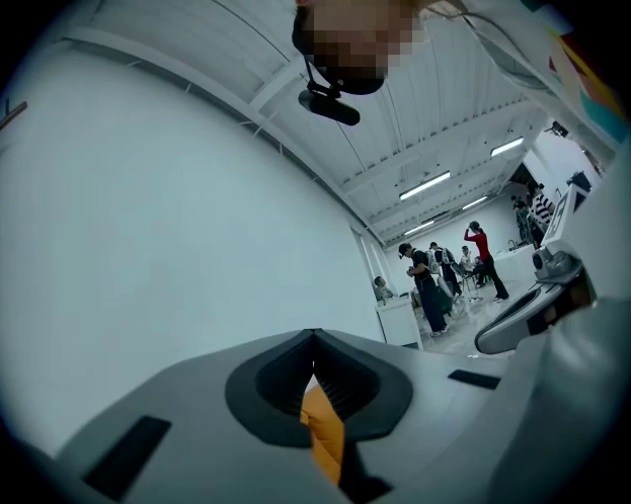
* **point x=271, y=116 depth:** 1.1 metres
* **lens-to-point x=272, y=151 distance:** 1.4 metres
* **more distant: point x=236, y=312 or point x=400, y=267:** point x=400, y=267
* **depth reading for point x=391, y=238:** 5.6 metres
